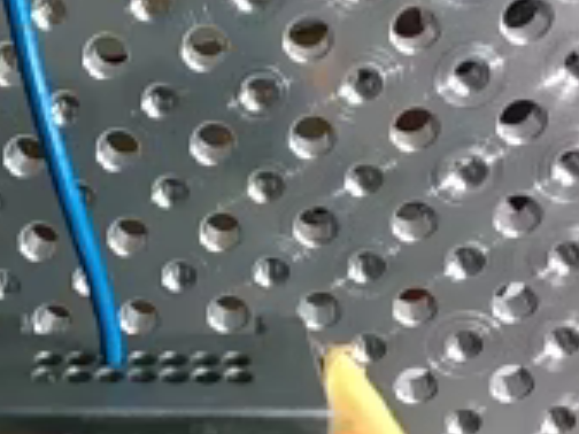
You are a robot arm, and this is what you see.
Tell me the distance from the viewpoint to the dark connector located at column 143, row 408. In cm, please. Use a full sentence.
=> The dark connector located at column 143, row 408 appears at a camera distance of 11.1 cm.
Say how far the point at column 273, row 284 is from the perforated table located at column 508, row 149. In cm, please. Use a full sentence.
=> Measured point to point, the point at column 273, row 284 and the perforated table located at column 508, row 149 are 5.5 cm apart.
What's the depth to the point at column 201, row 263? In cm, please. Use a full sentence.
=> Seen from the camera, the point at column 201, row 263 lies at a depth of 22.6 cm.
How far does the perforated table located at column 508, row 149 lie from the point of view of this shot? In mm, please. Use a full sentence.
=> From the lens, the perforated table located at column 508, row 149 is about 218 mm away.
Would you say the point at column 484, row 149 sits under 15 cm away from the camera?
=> No.
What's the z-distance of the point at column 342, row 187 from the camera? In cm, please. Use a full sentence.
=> The point at column 342, row 187 sits 22.0 cm from the camera.
